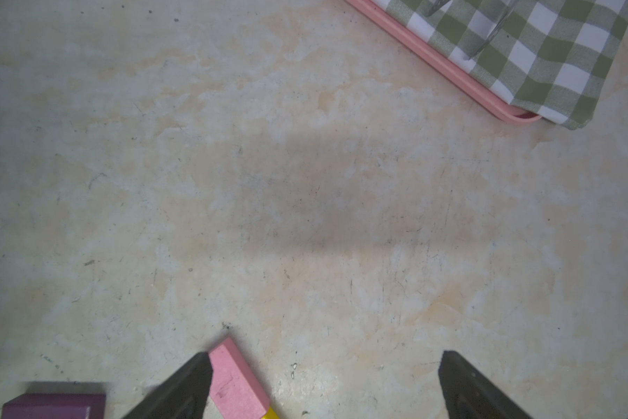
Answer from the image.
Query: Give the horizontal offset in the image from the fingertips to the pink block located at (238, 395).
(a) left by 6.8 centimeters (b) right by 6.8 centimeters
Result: a
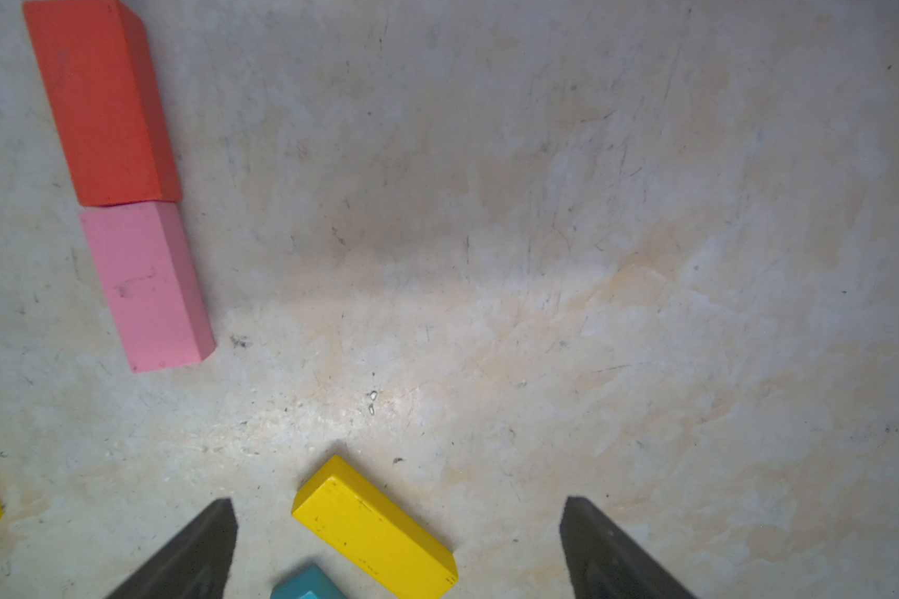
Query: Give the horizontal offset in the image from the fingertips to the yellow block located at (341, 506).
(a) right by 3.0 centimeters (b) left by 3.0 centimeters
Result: b
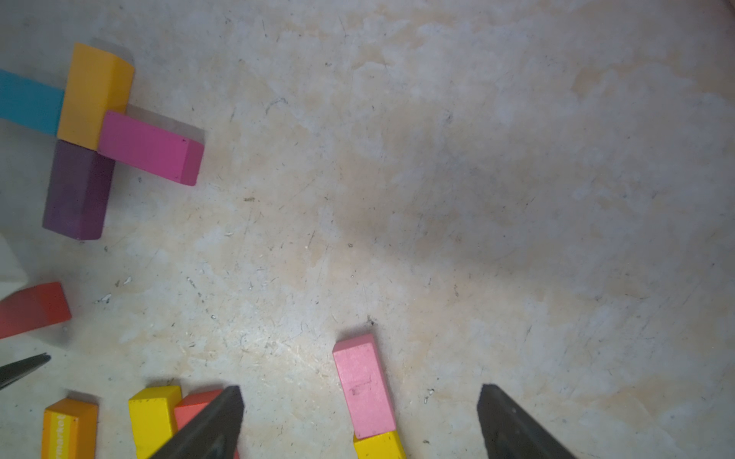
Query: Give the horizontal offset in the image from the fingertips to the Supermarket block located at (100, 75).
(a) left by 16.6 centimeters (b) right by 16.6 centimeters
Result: a
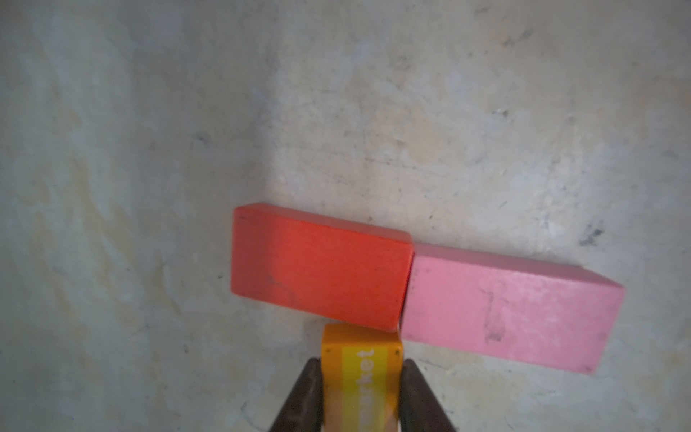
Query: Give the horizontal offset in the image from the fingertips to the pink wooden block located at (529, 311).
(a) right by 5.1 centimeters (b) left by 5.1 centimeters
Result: a
